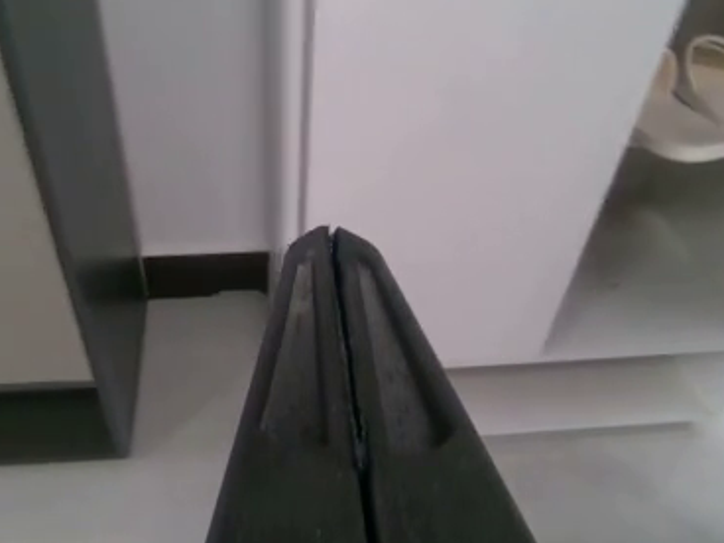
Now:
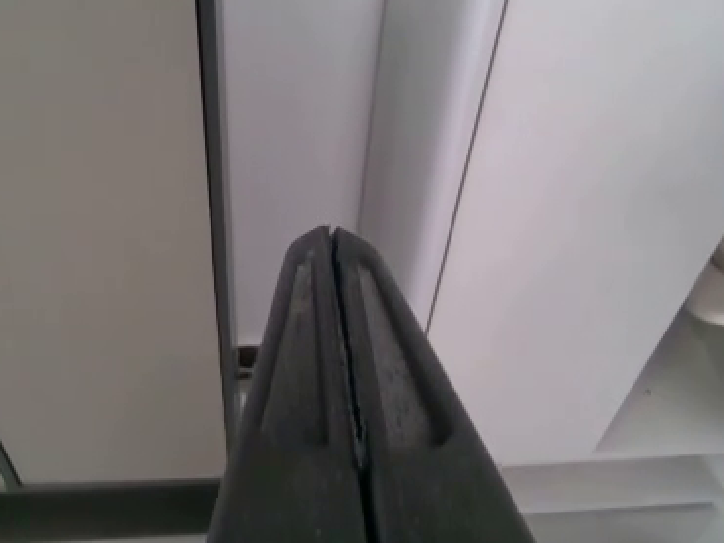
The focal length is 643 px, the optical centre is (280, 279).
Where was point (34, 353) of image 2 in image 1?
out of view
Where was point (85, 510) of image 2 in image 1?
out of view
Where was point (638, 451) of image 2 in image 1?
[598, 350]
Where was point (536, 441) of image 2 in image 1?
[469, 333]
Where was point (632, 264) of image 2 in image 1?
[564, 52]
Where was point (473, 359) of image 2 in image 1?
[372, 203]
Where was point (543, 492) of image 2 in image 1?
[491, 412]
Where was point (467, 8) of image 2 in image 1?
out of view
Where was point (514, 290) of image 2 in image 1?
[411, 91]
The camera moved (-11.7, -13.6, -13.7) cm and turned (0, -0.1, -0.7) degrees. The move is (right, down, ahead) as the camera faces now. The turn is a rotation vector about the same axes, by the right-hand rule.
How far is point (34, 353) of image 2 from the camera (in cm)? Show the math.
In image 1: out of view, so can't triangulate
Depth ≈ 58.8 cm
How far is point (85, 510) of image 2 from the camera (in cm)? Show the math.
In image 1: out of view, so can't triangulate
Depth ≈ 84.3 cm
